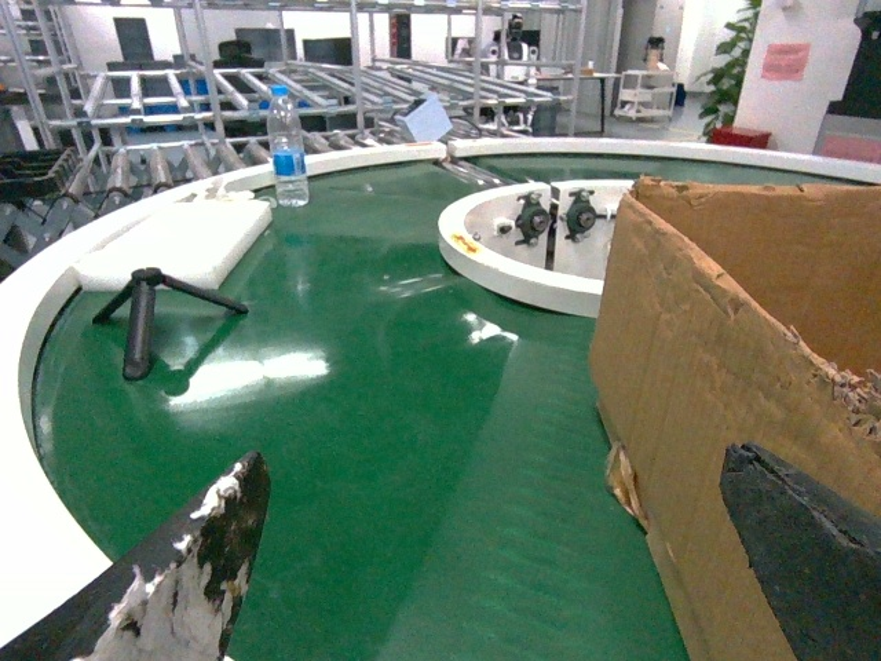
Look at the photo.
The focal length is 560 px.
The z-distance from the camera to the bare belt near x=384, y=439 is 465mm.
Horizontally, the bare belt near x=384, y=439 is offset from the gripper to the left.
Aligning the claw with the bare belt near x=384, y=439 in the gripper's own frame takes 64mm left and 236mm down.
